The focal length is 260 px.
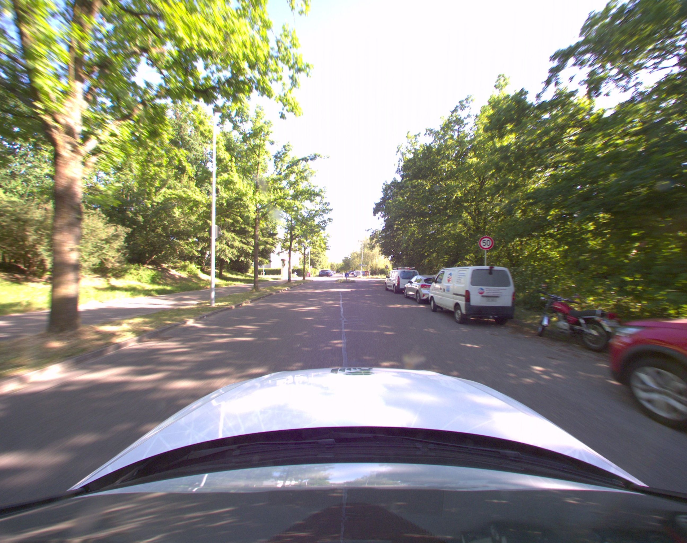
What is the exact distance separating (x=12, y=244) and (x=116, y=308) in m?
5.69

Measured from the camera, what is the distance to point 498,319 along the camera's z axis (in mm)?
8094

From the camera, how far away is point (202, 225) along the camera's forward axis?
1830 cm

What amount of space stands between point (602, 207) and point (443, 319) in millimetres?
4836

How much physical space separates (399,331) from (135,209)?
20.4 meters

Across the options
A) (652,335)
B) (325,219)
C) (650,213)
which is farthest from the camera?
(325,219)

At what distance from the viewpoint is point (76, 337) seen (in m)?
5.42

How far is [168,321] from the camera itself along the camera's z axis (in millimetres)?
7774

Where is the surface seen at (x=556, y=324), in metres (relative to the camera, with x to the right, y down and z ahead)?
(4.89, 1.27, 6.05)

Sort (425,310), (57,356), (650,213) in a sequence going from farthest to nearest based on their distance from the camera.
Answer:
1. (425,310)
2. (650,213)
3. (57,356)

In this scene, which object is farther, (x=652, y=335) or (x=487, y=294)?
(x=487, y=294)

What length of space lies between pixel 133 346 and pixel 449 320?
8.48 meters

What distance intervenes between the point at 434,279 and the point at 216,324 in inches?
322

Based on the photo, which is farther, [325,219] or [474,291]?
[325,219]

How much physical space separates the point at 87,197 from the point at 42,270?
1192 centimetres

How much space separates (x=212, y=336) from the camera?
6.42 meters

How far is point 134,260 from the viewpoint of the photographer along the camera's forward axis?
19111 mm

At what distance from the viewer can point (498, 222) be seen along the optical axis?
13.4 metres

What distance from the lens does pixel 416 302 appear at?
1325 cm

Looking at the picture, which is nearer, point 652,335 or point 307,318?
point 652,335

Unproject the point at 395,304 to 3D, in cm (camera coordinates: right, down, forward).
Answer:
(227, 162, 1233)

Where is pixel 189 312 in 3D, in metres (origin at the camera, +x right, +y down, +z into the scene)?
(-5.72, 1.52, 9.25)

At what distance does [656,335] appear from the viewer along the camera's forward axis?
109 inches
